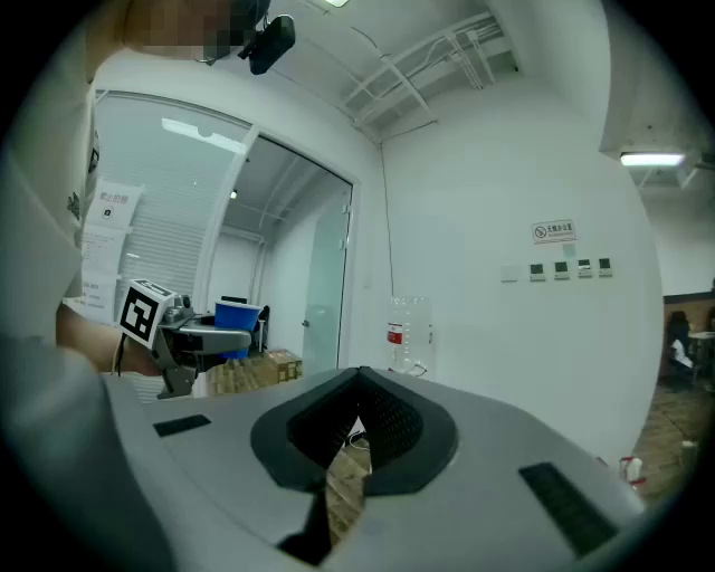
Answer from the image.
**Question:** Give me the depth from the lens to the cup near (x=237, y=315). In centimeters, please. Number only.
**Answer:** 19.9

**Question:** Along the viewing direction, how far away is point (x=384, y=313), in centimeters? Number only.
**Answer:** 129.0

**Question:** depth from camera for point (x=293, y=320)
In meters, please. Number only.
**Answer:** 2.520

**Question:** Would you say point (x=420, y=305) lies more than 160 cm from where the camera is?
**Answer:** No.

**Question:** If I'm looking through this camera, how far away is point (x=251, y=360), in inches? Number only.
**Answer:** 109.1

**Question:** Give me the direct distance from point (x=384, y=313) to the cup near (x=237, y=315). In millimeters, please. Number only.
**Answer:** 1165

